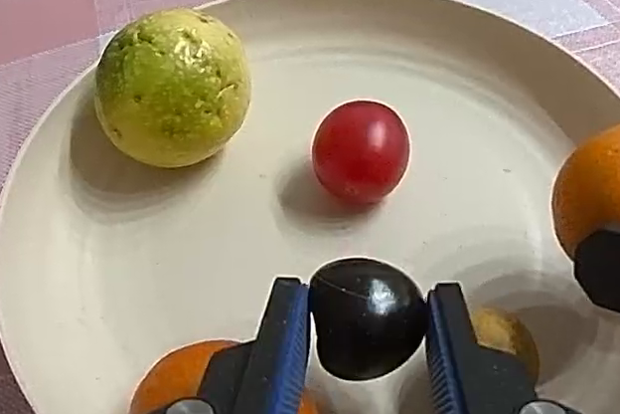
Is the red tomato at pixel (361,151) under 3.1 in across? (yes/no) yes
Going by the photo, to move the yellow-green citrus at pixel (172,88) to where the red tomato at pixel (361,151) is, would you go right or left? right
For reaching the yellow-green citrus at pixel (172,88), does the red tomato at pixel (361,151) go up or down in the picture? up
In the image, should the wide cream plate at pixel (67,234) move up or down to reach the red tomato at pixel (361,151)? up
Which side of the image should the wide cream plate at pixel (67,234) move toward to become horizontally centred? right
